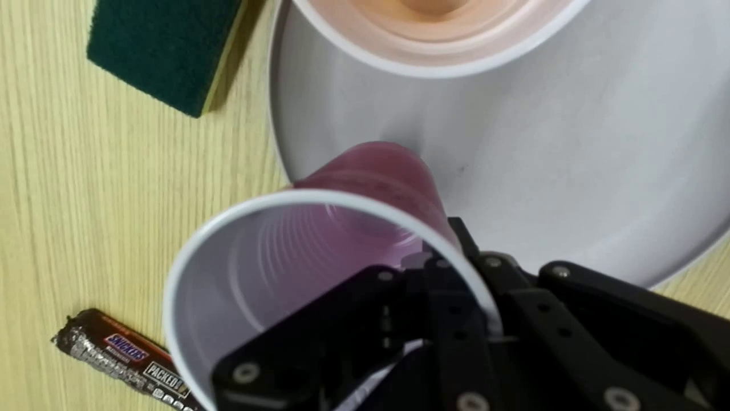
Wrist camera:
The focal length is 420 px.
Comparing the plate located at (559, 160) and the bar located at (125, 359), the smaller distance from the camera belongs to the plate.
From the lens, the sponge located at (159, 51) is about 0.231 metres away.
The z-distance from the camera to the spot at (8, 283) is 0.329 metres.
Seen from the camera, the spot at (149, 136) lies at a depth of 0.268 metres.
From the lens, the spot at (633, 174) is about 0.233 metres away.
